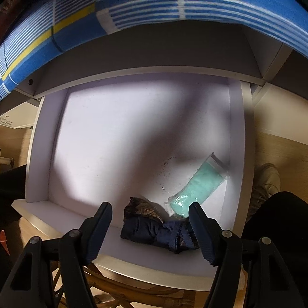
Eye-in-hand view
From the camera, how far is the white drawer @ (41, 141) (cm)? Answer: 28.2 centimetres
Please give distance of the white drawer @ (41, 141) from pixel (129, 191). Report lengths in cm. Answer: 25.6 centimetres
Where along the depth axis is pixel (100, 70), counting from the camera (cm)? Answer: 19.9 centimetres
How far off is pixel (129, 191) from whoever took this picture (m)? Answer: 0.262 metres
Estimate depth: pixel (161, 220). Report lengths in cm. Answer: 22.3 centimetres
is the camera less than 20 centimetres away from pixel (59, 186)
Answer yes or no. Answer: no
